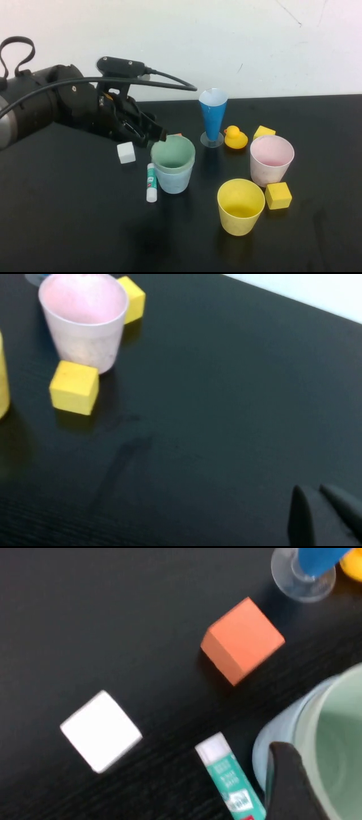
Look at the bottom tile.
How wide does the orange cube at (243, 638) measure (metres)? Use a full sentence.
The real width of the orange cube at (243, 638) is roughly 0.053 m.

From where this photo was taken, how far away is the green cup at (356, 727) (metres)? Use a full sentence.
The green cup at (356, 727) has a depth from the camera of 0.232 m.

